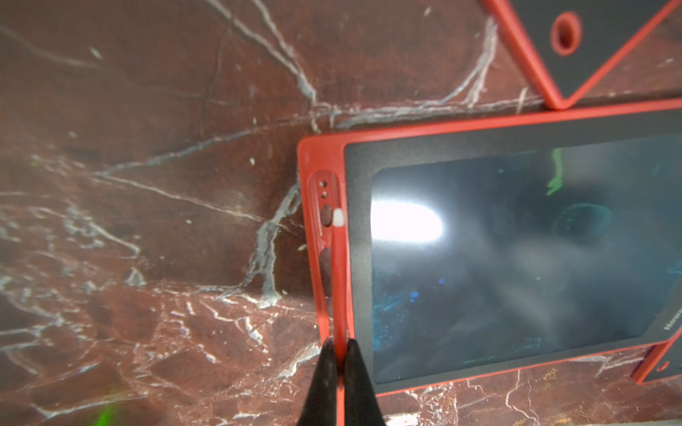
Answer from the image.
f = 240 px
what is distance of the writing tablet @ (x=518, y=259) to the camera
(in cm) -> 11.0 centimeters
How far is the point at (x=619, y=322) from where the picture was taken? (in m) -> 0.143 meters
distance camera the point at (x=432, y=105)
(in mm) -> 79 millimeters
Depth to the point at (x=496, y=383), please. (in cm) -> 16.4 centimeters
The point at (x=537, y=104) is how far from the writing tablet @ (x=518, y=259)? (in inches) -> 2.4 inches
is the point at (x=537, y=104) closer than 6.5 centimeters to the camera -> nope
